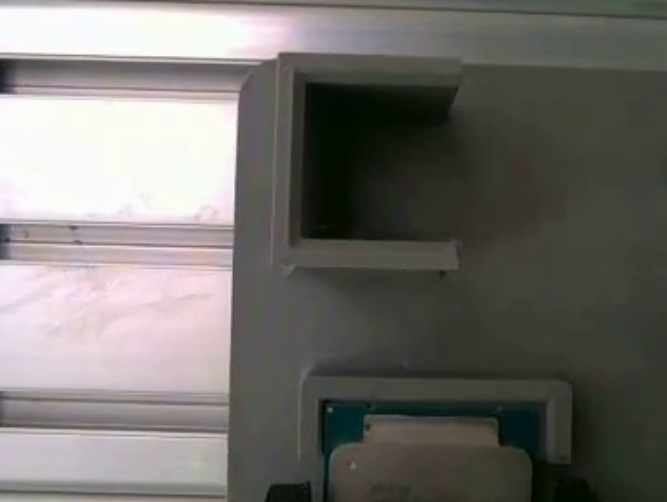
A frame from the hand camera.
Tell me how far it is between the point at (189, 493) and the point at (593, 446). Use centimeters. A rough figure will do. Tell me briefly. ~10cm
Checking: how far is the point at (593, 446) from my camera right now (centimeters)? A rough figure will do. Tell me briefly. 16cm, roughly.
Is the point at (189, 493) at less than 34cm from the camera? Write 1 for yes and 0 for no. 1
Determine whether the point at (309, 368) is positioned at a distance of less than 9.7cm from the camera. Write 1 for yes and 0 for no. 0
